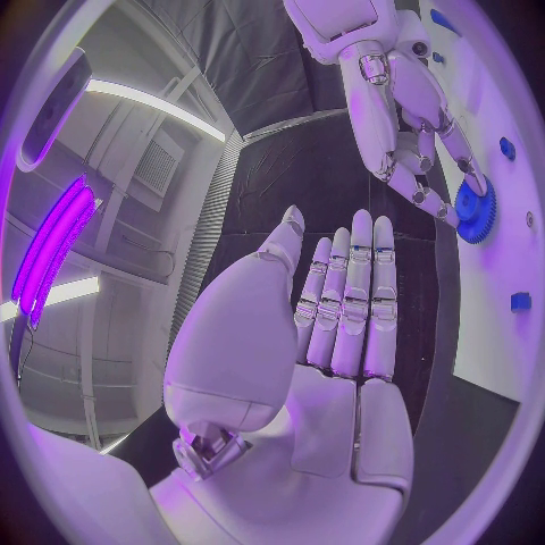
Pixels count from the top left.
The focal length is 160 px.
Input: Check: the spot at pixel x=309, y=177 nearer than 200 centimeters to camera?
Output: yes
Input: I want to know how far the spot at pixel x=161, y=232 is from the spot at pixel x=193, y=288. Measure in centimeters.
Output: ~91.3 centimeters
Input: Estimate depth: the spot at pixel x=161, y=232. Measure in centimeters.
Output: ~153.1 centimeters
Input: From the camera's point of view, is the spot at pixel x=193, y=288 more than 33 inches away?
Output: yes
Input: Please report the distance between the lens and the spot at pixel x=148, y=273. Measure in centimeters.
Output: ~140.4 centimeters
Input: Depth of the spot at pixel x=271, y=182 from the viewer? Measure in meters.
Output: ~0.960 meters
